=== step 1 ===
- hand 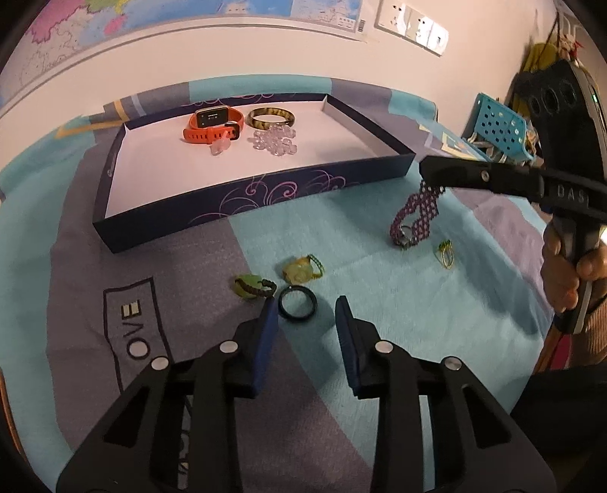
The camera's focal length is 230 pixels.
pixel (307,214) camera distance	17.9 cm
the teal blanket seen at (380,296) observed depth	14.4 cm
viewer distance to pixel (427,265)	16.8 cm
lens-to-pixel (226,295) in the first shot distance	12.8 cm
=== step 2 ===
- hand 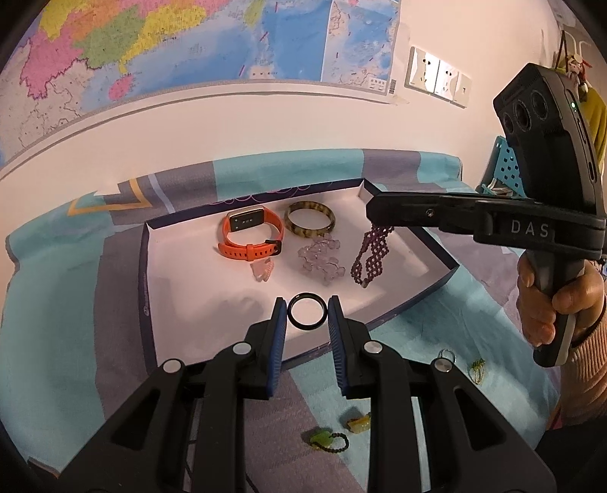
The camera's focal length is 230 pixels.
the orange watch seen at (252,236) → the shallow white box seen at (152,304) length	13.1 cm
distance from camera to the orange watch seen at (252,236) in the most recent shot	25.5 cm
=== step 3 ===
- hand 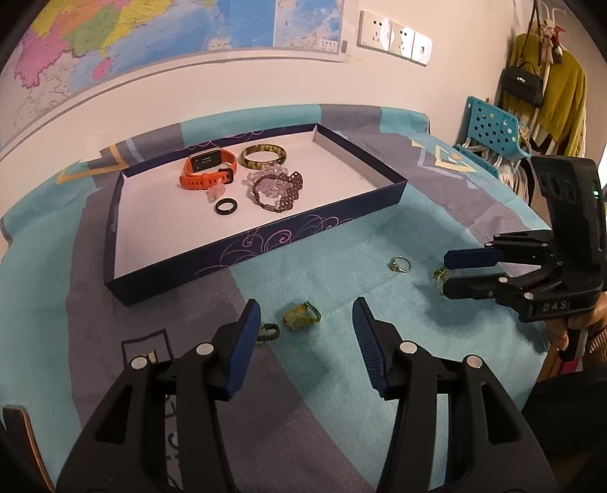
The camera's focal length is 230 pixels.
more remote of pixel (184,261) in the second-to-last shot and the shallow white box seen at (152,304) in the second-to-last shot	Pixel (184,261) in the second-to-last shot
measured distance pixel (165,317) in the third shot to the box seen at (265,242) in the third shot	9.6 cm
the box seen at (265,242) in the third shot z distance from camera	18.0 cm
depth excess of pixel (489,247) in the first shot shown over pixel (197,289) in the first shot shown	7.1 cm
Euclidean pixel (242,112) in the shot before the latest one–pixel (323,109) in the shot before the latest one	12.6 cm
